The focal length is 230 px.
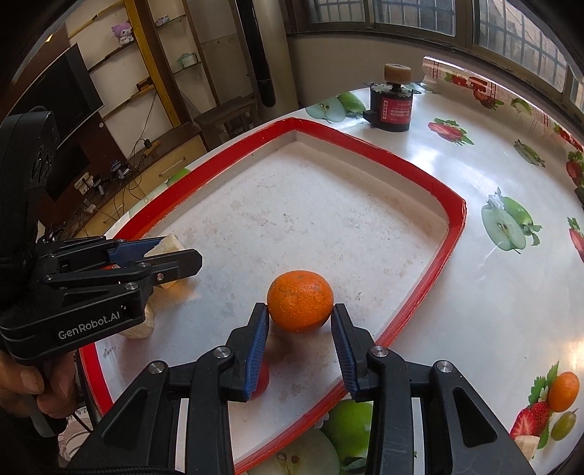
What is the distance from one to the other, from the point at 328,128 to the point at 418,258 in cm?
14.7

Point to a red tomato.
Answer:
[262, 380]

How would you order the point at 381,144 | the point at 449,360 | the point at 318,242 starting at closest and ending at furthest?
1. the point at 449,360
2. the point at 318,242
3. the point at 381,144

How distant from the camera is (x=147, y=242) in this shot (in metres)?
0.14

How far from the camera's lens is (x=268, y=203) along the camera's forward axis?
18.8 cm

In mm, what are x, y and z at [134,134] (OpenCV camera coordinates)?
(-1347, -962, 1295)

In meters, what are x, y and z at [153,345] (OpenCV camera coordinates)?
(-0.107, 0.069, 0.130)

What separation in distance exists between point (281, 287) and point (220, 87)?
2.02m

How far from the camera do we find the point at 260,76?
4.381 feet

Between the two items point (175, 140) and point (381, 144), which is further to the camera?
point (175, 140)

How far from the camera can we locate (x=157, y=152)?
4.259 ft

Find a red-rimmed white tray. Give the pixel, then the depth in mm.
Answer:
(453,234), 129 mm

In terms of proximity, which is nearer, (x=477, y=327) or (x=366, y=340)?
(x=366, y=340)

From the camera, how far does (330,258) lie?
0.15m

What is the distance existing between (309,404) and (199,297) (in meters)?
0.10

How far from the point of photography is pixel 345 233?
161mm

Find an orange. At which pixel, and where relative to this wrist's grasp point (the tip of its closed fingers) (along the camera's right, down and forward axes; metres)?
[300, 300], offset (0.000, -0.013, -0.023)

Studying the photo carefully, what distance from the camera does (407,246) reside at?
149 millimetres

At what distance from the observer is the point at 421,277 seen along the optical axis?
0.14 m

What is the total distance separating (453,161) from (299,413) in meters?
0.28
